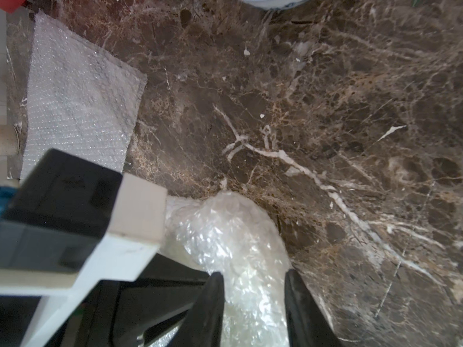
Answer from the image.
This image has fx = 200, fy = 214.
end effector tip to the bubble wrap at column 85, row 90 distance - 13.9 in.
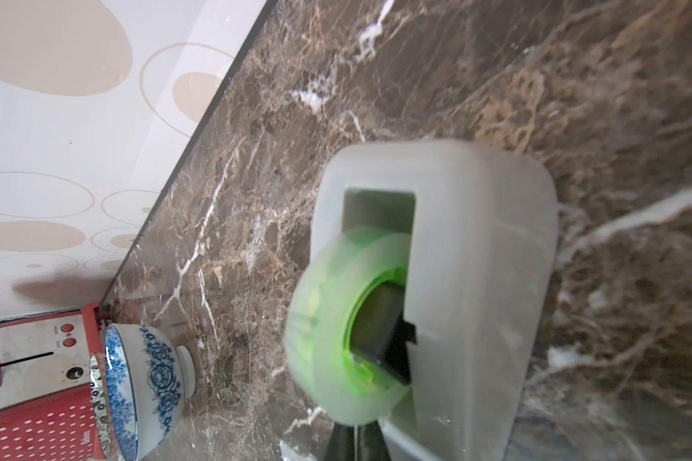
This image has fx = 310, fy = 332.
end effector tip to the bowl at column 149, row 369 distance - 9.3 in.
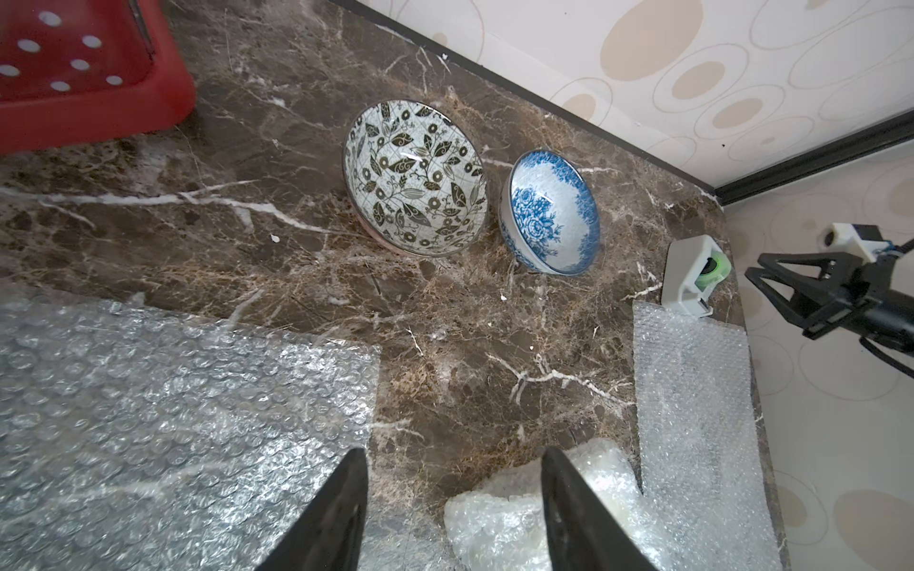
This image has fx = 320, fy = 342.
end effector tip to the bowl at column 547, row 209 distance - 12.1 in.
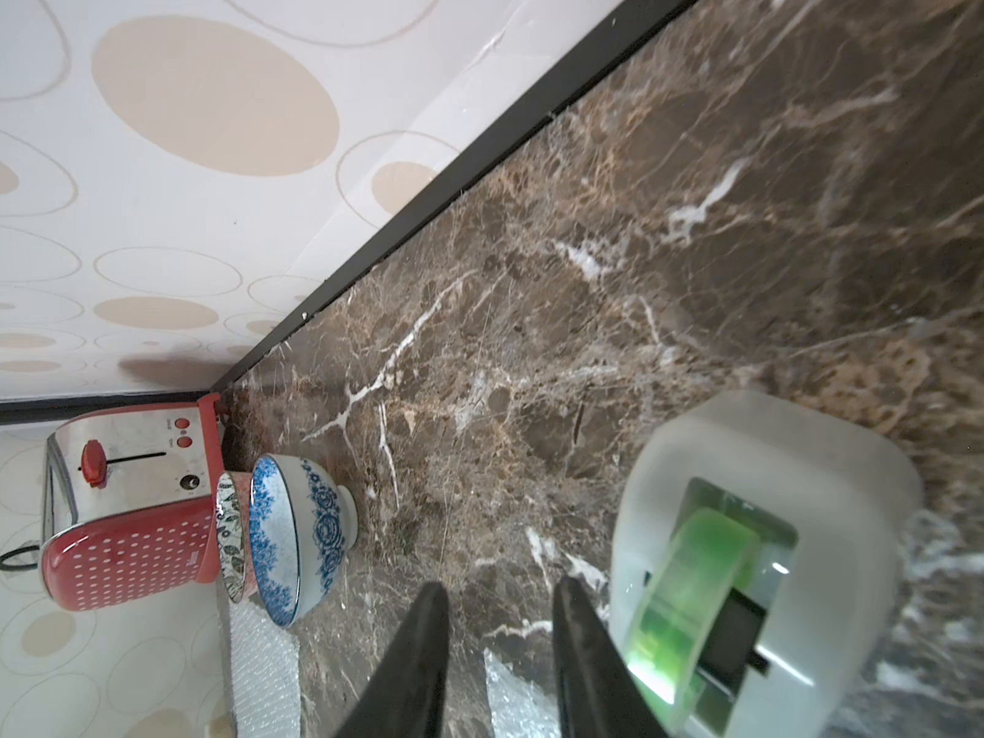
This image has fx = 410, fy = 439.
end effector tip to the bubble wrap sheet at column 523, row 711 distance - 5.9 in.
